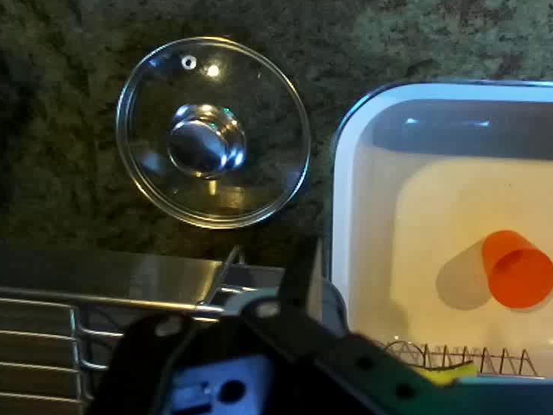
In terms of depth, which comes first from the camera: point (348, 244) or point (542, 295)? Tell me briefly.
Between point (348, 244) and point (542, 295), the one that comes first in depth is point (348, 244).
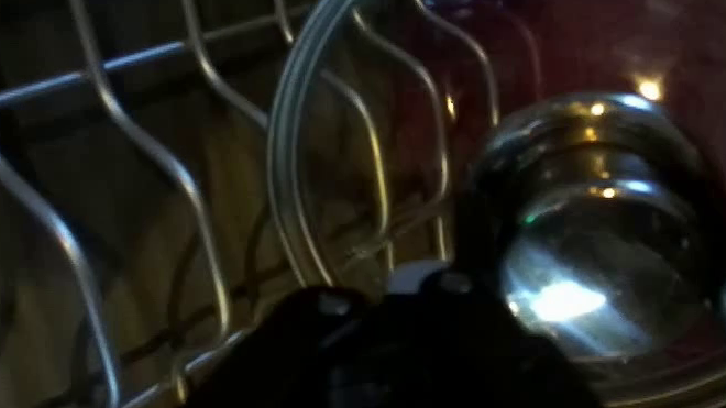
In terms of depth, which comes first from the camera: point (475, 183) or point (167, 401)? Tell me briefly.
Between point (475, 183) and point (167, 401), the one that comes first in depth is point (475, 183).
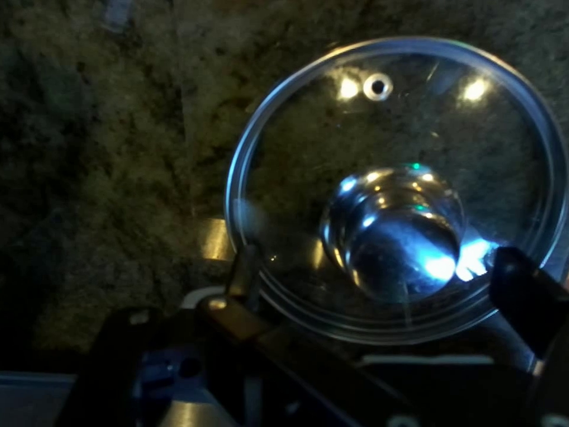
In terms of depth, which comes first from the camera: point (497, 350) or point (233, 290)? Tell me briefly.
Between point (497, 350) and point (233, 290), the one that comes first in depth is point (233, 290).
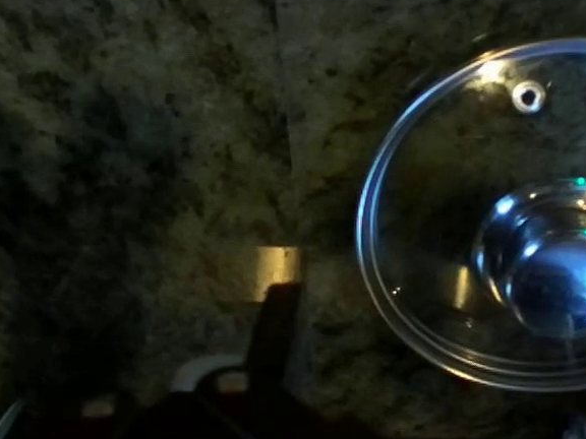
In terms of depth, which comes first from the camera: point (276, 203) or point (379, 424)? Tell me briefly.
Between point (276, 203) and point (379, 424), the one that comes first in depth is point (276, 203).
